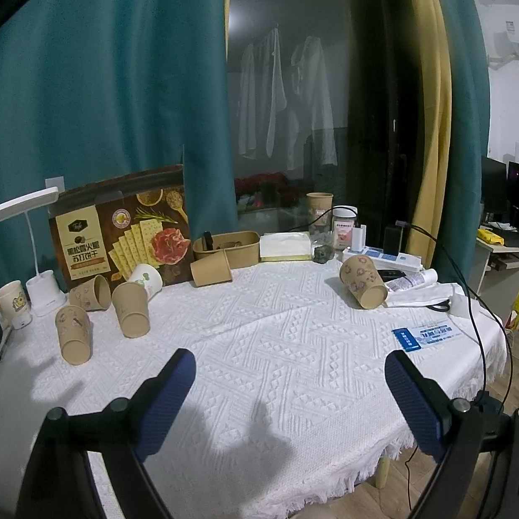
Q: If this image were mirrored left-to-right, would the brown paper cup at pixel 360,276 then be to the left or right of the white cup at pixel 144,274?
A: Left
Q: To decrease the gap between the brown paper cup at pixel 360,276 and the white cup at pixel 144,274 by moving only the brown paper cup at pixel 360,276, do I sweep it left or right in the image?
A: Left
